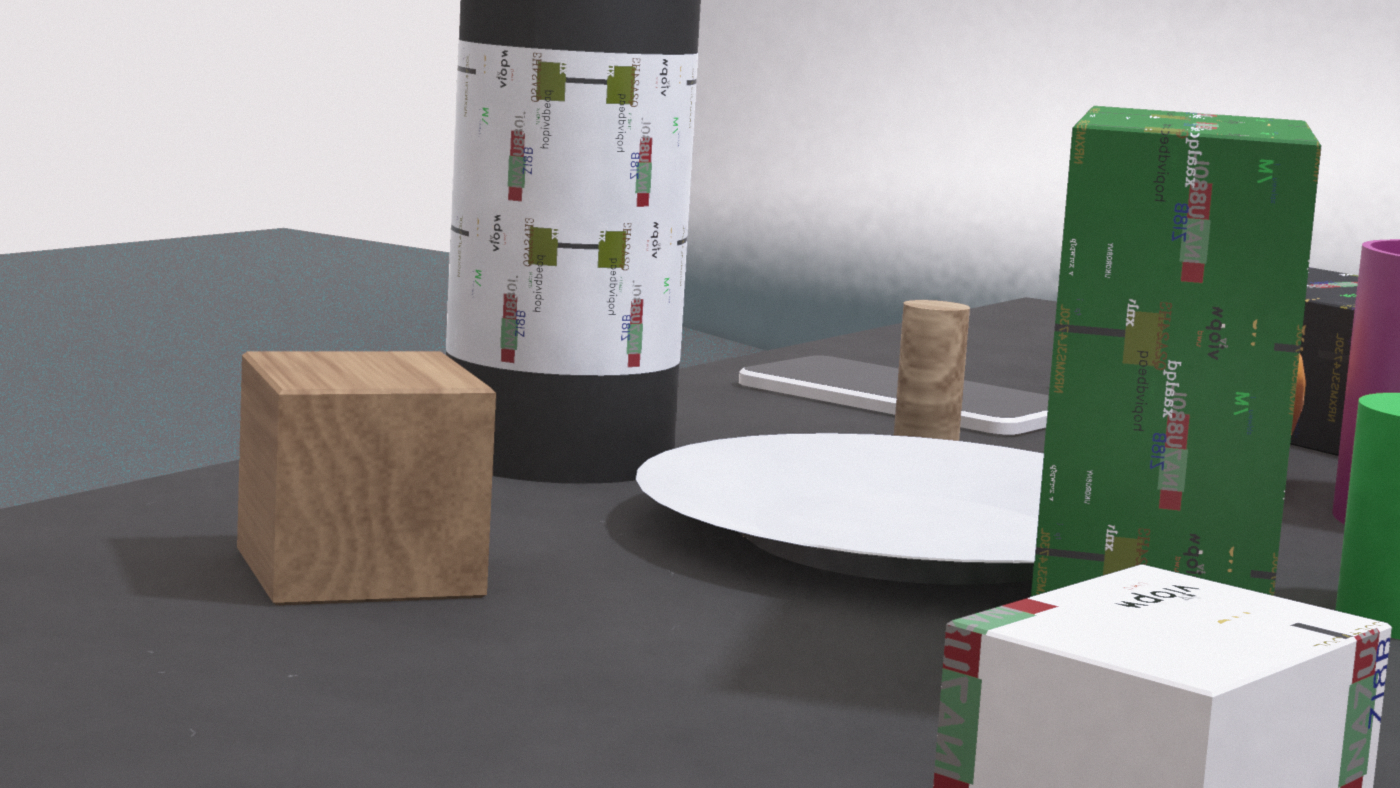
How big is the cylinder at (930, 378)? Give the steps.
Actual size ≈ 5.3 cm
Edges: (926, 437), (936, 301)
Size in pixels = √((936 - 926)² + (437 - 301)²) = 136 px
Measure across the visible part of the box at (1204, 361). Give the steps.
Actual size ≈ 6.1 cm
Edges: (1053, 348), (1297, 369)
Size in pixels = √((1297 - 1053)² + (369 - 348)²) = 245 px
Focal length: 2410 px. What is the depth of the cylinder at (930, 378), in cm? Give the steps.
Distance from the camera = focal length · actual size / size in pixels = 2410 · 5.3 / 136 = 93.9 cm
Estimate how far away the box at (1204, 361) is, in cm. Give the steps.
Distance from the camera = focal length · actual size / size in pixels = 2410 · 6.1 / 245 = 60.0 cm
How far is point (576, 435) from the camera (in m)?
0.868
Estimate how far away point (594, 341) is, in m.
0.863
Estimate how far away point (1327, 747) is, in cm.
52.0
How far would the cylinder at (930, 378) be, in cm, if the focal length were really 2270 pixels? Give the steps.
Distance from the camera = focal length · actual size / size in pixels = 2270 · 5.3 / 136 = 88.5 cm
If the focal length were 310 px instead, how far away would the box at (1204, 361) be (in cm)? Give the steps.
Distance from the camera = focal length · actual size / size in pixels = 310 · 6.1 / 245 = 7.7 cm
